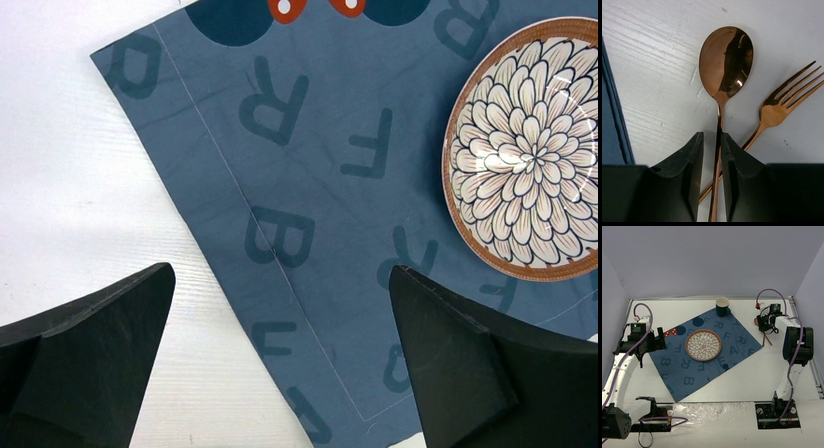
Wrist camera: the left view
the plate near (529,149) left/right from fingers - 20.5 centimetres to the right
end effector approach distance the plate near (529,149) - 16.9 centimetres
